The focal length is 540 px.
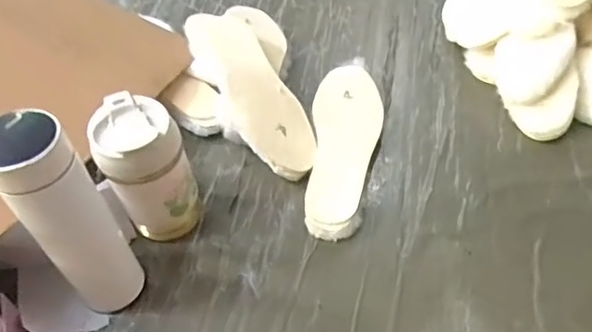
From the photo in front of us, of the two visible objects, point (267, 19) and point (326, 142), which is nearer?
point (326, 142)

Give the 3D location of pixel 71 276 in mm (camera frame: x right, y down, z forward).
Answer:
(-211, 104, 526)

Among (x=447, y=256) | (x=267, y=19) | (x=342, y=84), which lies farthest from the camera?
(x=267, y=19)

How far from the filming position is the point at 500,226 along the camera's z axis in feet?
1.955

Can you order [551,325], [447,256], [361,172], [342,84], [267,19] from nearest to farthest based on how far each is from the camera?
[551,325] → [447,256] → [361,172] → [342,84] → [267,19]

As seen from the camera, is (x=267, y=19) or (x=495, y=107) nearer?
(x=495, y=107)

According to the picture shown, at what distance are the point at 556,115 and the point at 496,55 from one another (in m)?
0.114

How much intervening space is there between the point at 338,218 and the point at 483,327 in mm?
192

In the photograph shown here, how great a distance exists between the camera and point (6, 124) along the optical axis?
1.426 ft

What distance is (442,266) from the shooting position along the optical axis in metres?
0.576

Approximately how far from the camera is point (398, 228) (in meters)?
0.607

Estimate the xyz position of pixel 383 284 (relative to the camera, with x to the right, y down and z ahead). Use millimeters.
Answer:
(93, 126, 570)

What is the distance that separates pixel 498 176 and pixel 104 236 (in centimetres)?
44.4

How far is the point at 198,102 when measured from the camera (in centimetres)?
74.9

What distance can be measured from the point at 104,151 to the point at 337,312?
276 mm

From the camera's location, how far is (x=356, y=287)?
0.569 metres

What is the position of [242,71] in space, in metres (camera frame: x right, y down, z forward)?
(-0.066, -0.118, 0.694)

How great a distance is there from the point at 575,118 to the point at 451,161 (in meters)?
0.173

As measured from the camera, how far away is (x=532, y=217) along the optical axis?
59.9cm

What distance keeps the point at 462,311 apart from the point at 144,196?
34.2 cm

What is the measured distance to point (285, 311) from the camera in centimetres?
55.9

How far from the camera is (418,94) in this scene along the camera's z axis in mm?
731

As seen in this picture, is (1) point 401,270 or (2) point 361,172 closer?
(1) point 401,270
